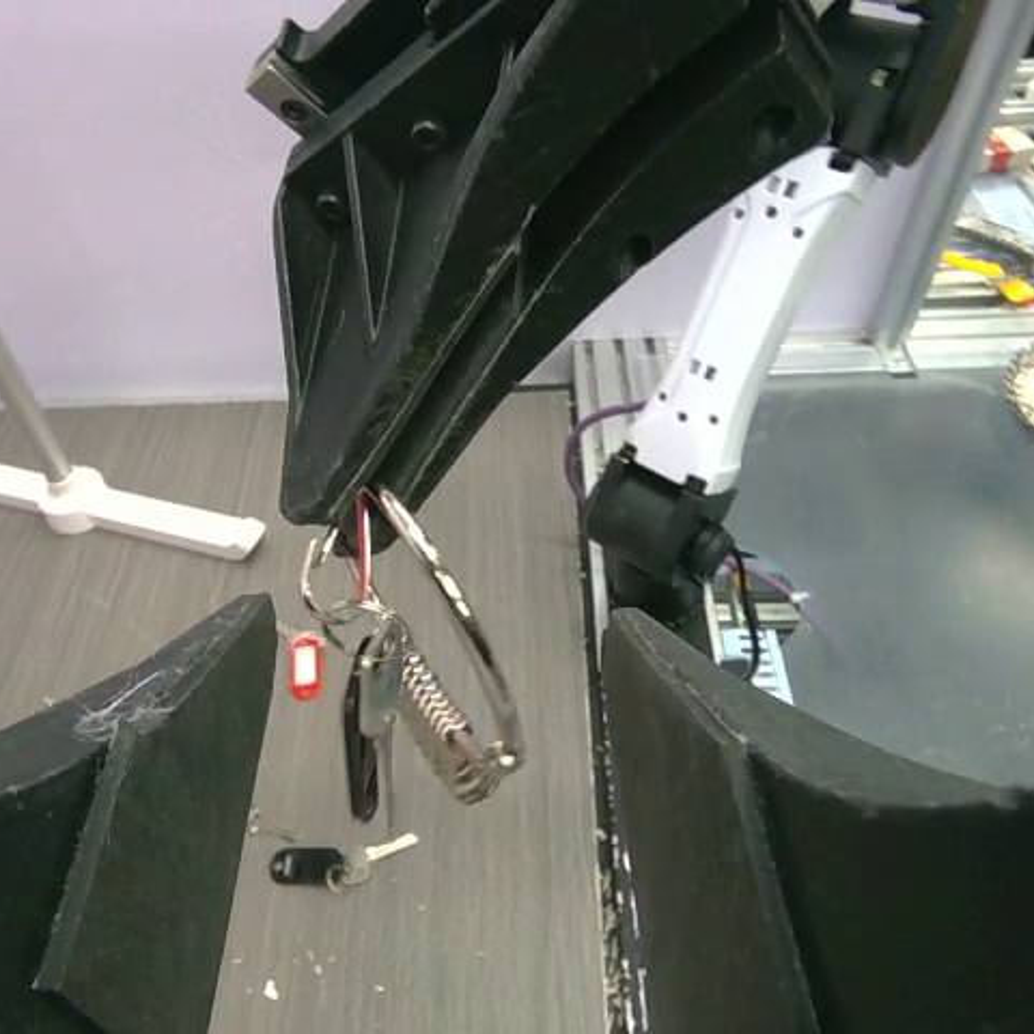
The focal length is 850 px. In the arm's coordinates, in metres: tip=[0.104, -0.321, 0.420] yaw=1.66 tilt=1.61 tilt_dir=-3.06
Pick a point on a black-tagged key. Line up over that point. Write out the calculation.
Black-tagged key: pixel (298, 867)
Where the gripper would land: (449, 684)
Gap right in the picture ≈ -0.134 m
Gap up in the picture ≈ 0.101 m, after correcting for the viewing angle (in raw pixels, the point is below the landing spot)
Picture right, in the arm's axes = (cos(yaw), sin(yaw)) = (cos(1.66), sin(1.66)) = (-0.089, 0.996)
Picture up, in the arm's axes = (-sin(yaw), cos(yaw)) = (-0.996, -0.089)
Move = gap right · picture right + gap up · picture up = -0.134 · (-0.089, 0.996) + 0.101 · (-0.996, -0.089) = (-0.089, -0.142) m
New position = tip + move = (0.104, -0.321) + (-0.089, -0.142) = (0.015, -0.463) m
Length of the move = √((-0.089)² + (-0.142)²) = 0.168 m
Lined up before the move (within 0.02 m)? 0.168 ≥ 0.02, so no
